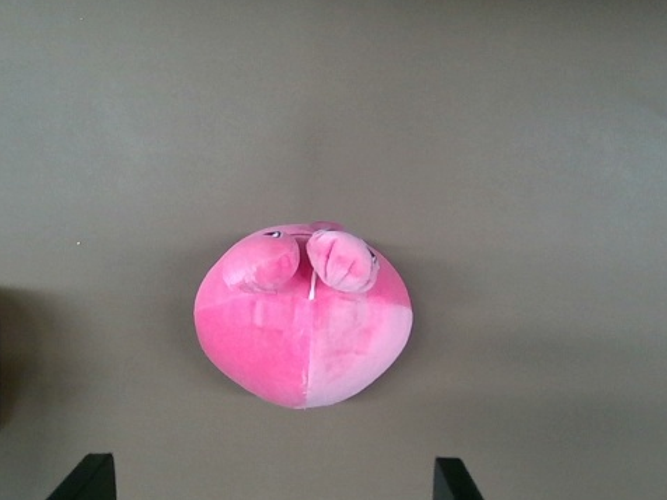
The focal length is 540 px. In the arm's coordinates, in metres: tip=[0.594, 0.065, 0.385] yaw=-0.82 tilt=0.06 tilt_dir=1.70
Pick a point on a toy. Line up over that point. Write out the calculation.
Toy: pixel (304, 310)
Going straight down, the gripper lands at: (315, 326)
Offset right in the picture ≈ -0.008 m
Offset up in the picture ≈ 0.012 m
Picture right, in the arm's axes = (cos(yaw), sin(yaw)) = (cos(-0.82), sin(-0.82)) = (0.682, -0.731)
Picture up, in the arm's axes = (-sin(yaw), cos(yaw)) = (0.731, 0.682)
Move = offset right × picture right + offset up × picture up = -0.008 × (0.682, -0.731) + 0.012 × (0.731, 0.682) = (0.003, 0.014) m
Goal = tip + move = (0.594, 0.065) + (0.003, 0.014) = (0.597, 0.079) m
Distance to move = √(0.003² + 0.014²) = 0.014 m
Lined up already (within 0.02 m)? 0.014 < 0.02, so yes
